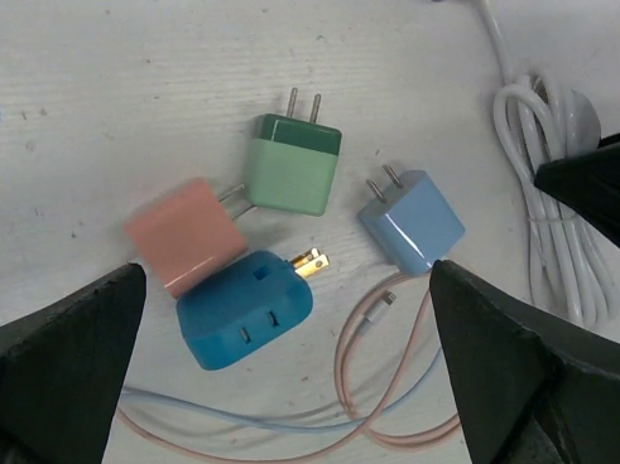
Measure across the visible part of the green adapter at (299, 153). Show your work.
Actual size ≈ 4.3 cm
Endpoints: (252, 142), (337, 162)
Apparent size = sqrt((337 - 252)^2 + (162 - 142)^2) = 87 px
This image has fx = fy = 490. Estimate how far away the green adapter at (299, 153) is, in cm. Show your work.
Depth = focal length * actual size / apparent size = 490 * 4.3 / 87 = 24.2 cm
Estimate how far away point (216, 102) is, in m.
0.25
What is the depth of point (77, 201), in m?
0.23
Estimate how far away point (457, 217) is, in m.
0.30
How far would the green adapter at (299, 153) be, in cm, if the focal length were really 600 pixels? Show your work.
Depth = focal length * actual size / apparent size = 600 * 4.3 / 87 = 29.7 cm
